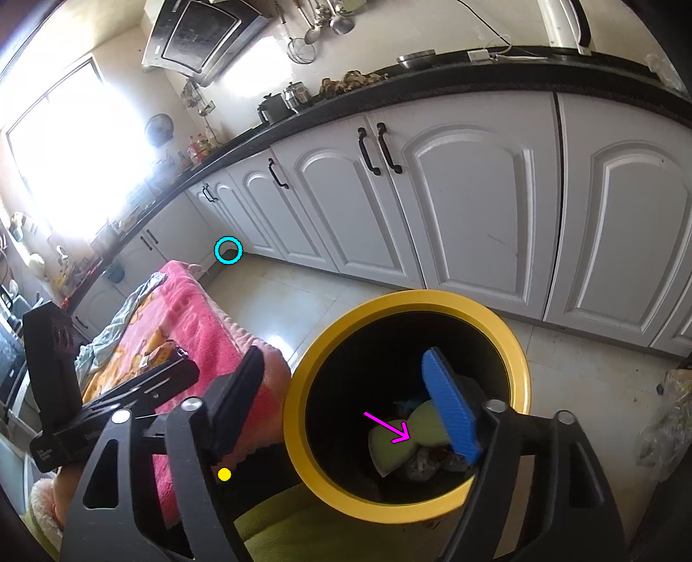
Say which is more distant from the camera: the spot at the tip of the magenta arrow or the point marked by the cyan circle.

point marked by the cyan circle

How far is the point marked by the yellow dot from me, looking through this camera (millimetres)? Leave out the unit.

236

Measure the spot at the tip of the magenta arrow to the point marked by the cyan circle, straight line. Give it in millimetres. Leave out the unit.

1921

